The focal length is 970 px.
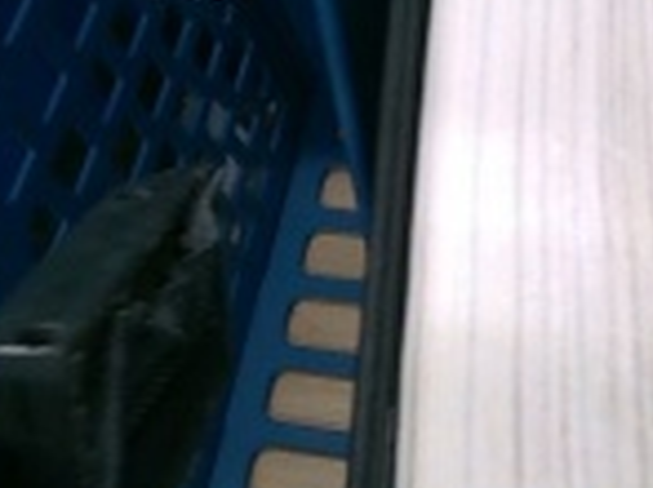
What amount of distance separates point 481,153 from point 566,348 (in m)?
0.024

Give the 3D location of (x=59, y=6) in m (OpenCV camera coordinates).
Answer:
(-0.053, -0.049, 0.200)

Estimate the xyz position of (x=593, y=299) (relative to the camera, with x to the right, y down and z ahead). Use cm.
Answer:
(1.9, 0.4, 6.7)

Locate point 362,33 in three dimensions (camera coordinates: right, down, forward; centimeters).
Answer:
(0.5, -2.6, 11.5)

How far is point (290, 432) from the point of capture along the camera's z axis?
0.967ft

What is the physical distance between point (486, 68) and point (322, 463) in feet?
0.720

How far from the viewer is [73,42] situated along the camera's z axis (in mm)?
203

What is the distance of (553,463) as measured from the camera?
0.064 metres

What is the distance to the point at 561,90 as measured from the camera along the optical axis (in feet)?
0.276

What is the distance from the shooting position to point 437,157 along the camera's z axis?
0.085 meters

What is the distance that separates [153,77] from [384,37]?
0.430 feet

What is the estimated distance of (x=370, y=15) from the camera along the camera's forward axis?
11.7 cm

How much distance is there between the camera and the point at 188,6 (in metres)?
0.248

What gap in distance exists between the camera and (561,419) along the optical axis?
2.56 inches

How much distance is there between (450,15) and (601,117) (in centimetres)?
2.0

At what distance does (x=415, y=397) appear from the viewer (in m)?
0.067

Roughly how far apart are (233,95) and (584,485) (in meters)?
0.229

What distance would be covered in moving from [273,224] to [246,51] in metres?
0.061
